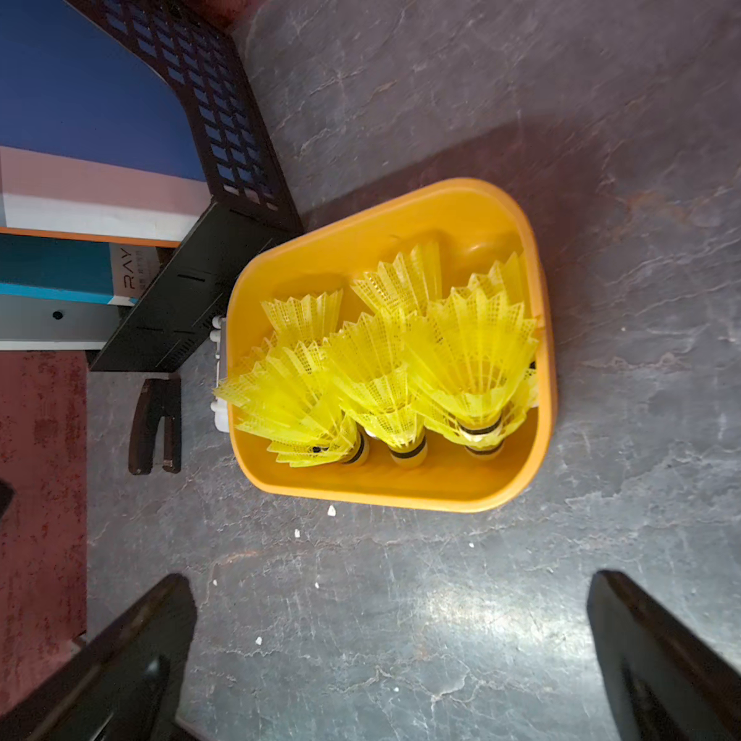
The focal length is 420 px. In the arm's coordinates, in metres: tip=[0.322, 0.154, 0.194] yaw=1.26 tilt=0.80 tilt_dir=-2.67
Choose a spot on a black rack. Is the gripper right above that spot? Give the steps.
Black rack: pixel (251, 220)
Spot straight below the gripper: (578, 476)
Error right in the image ~ -0.227 m
Error up in the image ~ 0.174 m
Image right, in the arm's axes = (cos(yaw), sin(yaw)) = (cos(1.26), sin(1.26)) = (0.306, 0.952)
Image up, in the arm's axes = (-sin(yaw), cos(yaw)) = (-0.952, 0.306)
Move = error right * image right + error up * image up = -0.227 * (0.306, 0.952) + 0.174 * (-0.952, 0.306) = (-0.235, -0.163) m
New position = tip + move = (0.322, 0.154) + (-0.235, -0.163) = (0.087, -0.009) m
Length of the move = sqrt((-0.235)**2 + (-0.163)**2) = 0.286 m
Lined up (within 0.02 m)? 0.286 >= 0.02, so no
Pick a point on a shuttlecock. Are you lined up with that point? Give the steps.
Shuttlecock: pixel (366, 364)
Spot straight below the gripper: (578, 476)
Error right in the image ~ -0.098 m
Error up in the image ~ 0.060 m
Image right, in the arm's axes = (cos(yaw), sin(yaw)) = (cos(1.26), sin(1.26)) = (0.306, 0.952)
Image up, in the arm's axes = (-sin(yaw), cos(yaw)) = (-0.952, 0.306)
Move = error right * image right + error up * image up = -0.098 * (0.306, 0.952) + 0.060 * (-0.952, 0.306) = (-0.087, -0.075) m
New position = tip + move = (0.322, 0.154) + (-0.087, -0.075) = (0.235, 0.079) m
Length of the move = sqrt((-0.087)**2 + (-0.075)**2) = 0.115 m
Lined up (within 0.02 m)? 0.115 >= 0.02, so no
